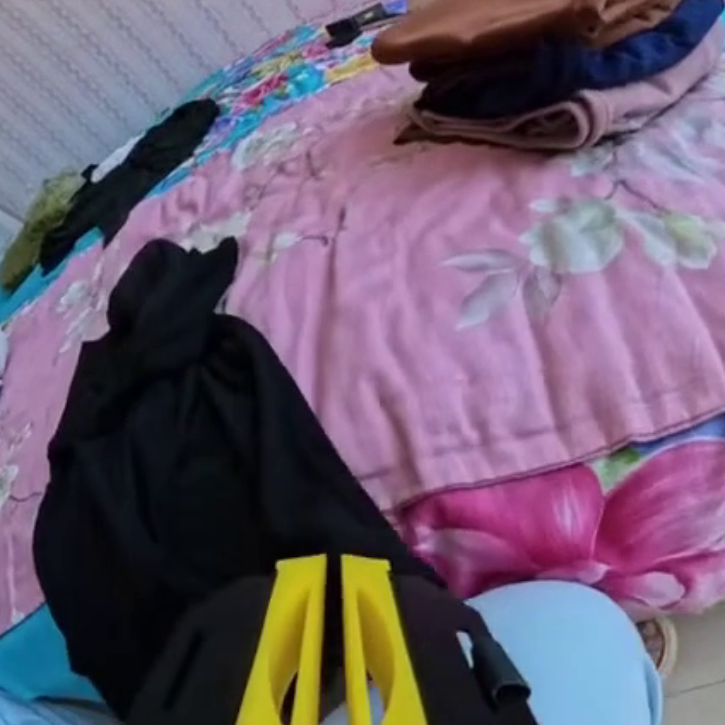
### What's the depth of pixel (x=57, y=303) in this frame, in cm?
93.4

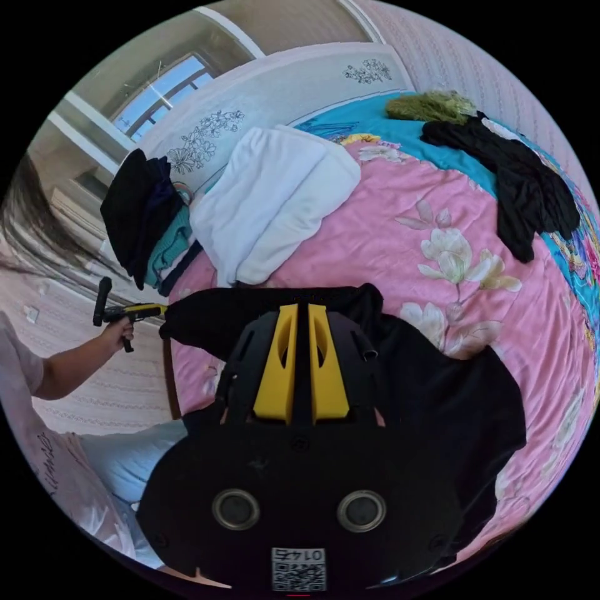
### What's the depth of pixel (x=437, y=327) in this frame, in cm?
18.9

